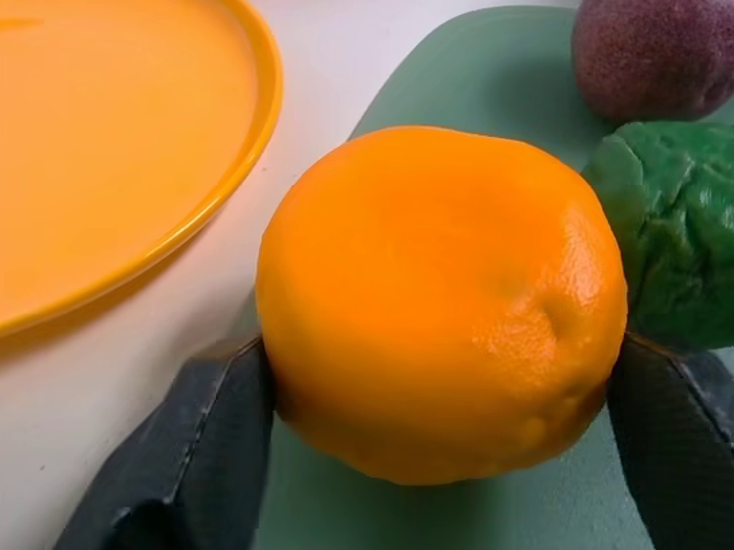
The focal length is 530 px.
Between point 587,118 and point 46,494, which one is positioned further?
point 587,118

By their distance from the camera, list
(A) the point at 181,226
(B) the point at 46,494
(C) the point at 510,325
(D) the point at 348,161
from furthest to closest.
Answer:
(A) the point at 181,226
(B) the point at 46,494
(D) the point at 348,161
(C) the point at 510,325

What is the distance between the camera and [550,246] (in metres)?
0.082

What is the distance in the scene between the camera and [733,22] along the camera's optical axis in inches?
6.03

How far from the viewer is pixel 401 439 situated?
7.8 cm

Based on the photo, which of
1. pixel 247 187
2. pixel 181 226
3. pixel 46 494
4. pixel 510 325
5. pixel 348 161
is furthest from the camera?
pixel 247 187

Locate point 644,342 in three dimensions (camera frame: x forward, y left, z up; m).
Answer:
(0.086, -0.046, -0.011)

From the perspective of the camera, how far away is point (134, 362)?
139mm

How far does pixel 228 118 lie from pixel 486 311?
142 mm

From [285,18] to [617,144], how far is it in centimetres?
18.2

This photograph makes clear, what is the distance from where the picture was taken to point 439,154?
3.75 inches

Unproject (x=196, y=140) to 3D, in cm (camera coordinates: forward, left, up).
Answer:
(18.5, 5.8, 4.6)

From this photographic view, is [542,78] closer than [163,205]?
No

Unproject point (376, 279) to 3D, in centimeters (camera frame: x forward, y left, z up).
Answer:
(8.3, -0.2, -0.1)

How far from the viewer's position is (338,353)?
0.078 m

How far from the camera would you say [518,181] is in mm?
89

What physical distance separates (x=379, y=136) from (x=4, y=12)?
21.6 centimetres

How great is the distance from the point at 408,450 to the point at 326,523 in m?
0.042

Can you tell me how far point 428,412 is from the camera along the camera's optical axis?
2.94 inches

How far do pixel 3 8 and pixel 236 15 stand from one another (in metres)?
0.103

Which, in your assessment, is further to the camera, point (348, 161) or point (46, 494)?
point (46, 494)

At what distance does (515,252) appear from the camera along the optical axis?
82 millimetres

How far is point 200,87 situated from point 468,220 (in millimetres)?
153
